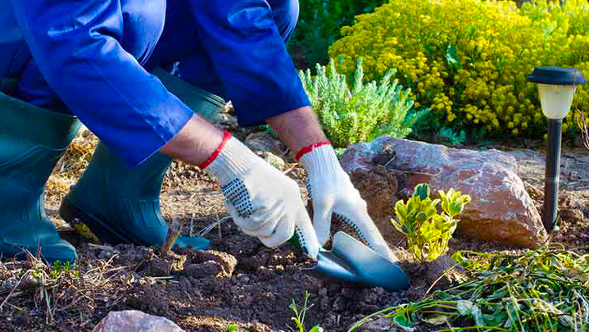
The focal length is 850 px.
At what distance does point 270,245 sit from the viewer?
2.28 meters

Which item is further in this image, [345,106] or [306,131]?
[345,106]

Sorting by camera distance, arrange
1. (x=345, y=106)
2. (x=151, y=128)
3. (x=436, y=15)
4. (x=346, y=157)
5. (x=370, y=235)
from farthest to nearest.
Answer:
(x=436, y=15)
(x=345, y=106)
(x=346, y=157)
(x=370, y=235)
(x=151, y=128)

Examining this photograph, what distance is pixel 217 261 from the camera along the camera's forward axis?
243cm

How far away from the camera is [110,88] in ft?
6.75

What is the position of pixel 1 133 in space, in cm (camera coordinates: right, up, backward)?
(-84, 9, -243)

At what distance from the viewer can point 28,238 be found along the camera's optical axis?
8.24 feet

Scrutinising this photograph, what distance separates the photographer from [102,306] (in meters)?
2.17

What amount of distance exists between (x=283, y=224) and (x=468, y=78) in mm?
2355

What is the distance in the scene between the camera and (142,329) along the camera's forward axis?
5.73ft

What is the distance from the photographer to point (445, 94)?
14.5 ft

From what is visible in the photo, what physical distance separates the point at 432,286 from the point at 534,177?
5.31 ft

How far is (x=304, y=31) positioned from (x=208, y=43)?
10.2ft

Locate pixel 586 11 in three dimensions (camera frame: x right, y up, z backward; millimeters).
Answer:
(1610, 850, -4699)

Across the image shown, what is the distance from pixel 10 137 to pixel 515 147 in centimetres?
264

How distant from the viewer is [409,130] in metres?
3.89

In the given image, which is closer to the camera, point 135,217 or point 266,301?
point 266,301

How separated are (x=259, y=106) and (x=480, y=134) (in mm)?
2041

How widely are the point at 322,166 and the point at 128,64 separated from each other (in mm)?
639

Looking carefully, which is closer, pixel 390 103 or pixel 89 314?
pixel 89 314

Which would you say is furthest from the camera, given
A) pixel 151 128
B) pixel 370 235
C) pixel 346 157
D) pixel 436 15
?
pixel 436 15

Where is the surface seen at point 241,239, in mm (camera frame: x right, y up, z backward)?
(-173, -240, -2771)

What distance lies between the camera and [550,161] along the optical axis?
2939 millimetres
